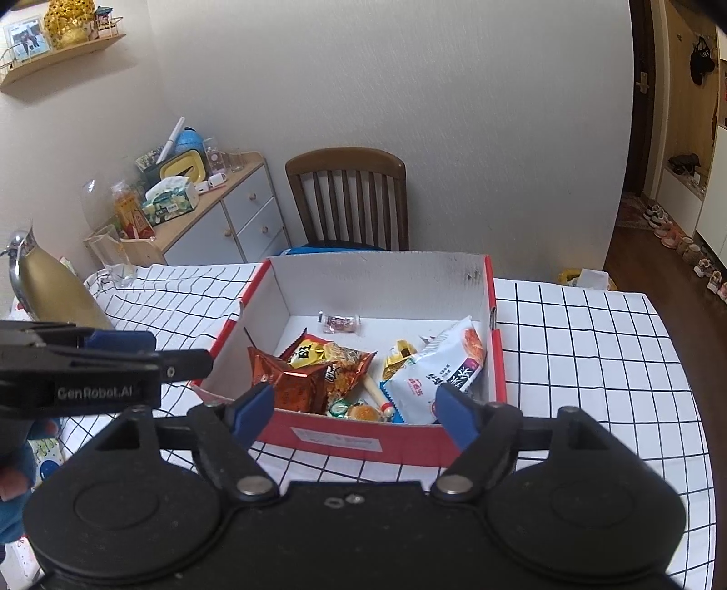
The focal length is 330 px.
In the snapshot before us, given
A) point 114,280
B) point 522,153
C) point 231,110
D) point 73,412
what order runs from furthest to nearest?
point 231,110 > point 522,153 > point 114,280 > point 73,412

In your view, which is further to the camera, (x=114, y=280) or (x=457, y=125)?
(x=457, y=125)

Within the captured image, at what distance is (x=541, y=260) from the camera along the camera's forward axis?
1.135 meters

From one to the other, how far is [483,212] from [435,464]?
989 mm

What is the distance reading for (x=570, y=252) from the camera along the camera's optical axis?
1.076 m

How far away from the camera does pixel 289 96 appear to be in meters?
0.943

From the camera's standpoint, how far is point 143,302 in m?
0.609

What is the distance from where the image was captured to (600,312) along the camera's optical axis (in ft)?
1.307

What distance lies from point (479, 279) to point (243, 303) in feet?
0.910

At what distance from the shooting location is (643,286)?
136.1 cm

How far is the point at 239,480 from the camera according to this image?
0.187 ft

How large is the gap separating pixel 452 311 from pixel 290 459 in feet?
0.879

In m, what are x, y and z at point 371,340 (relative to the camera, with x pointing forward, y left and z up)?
(0.440, -0.020, -0.041)

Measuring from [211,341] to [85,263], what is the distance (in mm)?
669

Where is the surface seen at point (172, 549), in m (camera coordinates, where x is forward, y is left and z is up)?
(0.036, 0.028, -0.036)

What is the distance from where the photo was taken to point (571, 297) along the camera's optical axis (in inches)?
16.99

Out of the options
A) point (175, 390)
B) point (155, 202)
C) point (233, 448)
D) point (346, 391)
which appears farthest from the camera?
point (155, 202)

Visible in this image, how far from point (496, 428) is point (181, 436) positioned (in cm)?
8.5

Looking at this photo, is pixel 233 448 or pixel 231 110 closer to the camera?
pixel 233 448

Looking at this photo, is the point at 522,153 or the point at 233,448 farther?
the point at 522,153

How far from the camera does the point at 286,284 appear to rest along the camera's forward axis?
45.6cm

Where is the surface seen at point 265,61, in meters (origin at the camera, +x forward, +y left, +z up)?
(0.861, 0.297, 0.813)

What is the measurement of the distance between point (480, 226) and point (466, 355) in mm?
932
